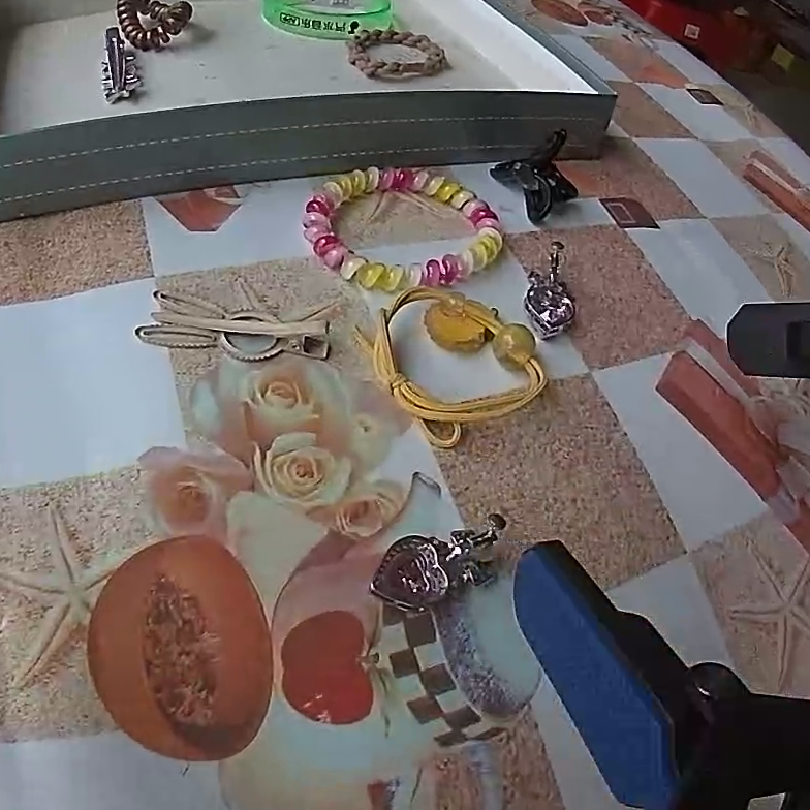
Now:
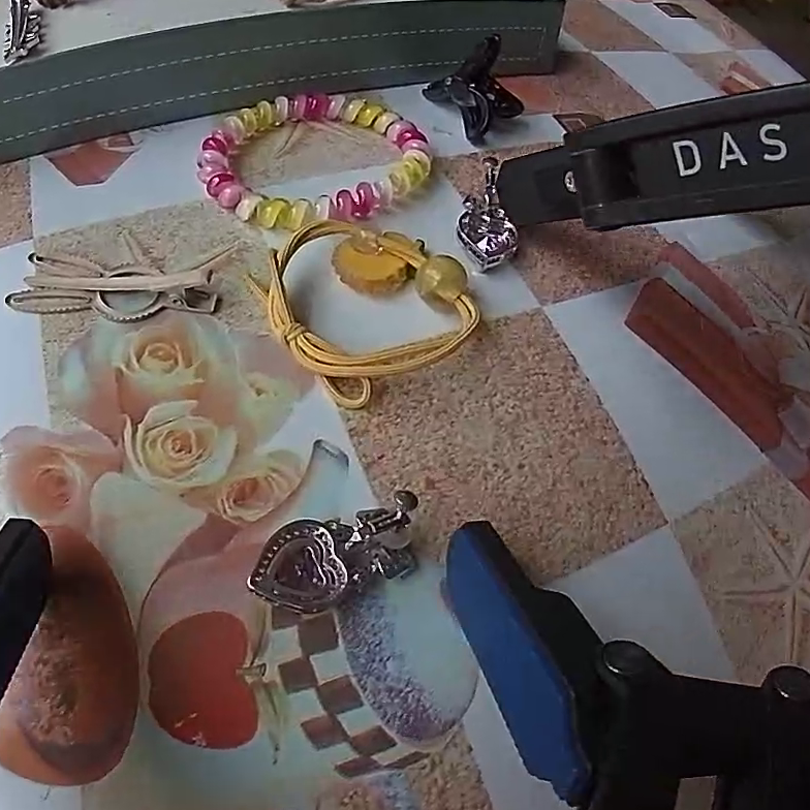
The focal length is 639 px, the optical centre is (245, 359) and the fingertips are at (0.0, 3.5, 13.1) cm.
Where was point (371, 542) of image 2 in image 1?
[466, 556]
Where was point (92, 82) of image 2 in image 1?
[206, 137]
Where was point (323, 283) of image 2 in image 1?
[417, 340]
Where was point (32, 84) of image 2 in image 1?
[150, 133]
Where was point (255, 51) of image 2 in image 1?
[349, 124]
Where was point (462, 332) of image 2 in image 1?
[531, 390]
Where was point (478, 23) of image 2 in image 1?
[541, 112]
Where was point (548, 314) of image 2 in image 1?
[595, 378]
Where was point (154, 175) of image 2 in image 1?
[260, 228]
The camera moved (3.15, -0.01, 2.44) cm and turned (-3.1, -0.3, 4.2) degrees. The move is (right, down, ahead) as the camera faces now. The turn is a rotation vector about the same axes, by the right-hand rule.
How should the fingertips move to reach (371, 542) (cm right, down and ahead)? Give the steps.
Same point in image 1: (466, 556)
Lens distortion: too large to triangulate
Depth: about 11.8 cm
Right of the camera = (x - centre x) * depth / focal length = (371 - 245) * 11.8 / 639 = 2.3 cm
Down from the camera = (y - centre y) * depth / focal length = (542 - 359) * 11.8 / 639 = 3.4 cm
From the fingertips = (right, down, depth) - fingertips = (2.3, 3.4, 11.8) - (0.0, 3.5, 13.1) = (2.3, -0.1, -1.3) cm
Between the fingers? maybe
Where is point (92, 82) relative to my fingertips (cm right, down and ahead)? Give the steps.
Same point in image 1: (206, 137)
Lens distortion: too large to triangulate
Depth: about 18.5 cm
Right of the camera: about -4.9 cm
Down from the camera: about -8.8 cm
From the fingertips = (right, down, depth) - fingertips = (-4.9, -8.8, 18.5) - (0.0, 3.5, 13.1) = (-4.9, -12.3, 5.4) cm
Between the fingers? no
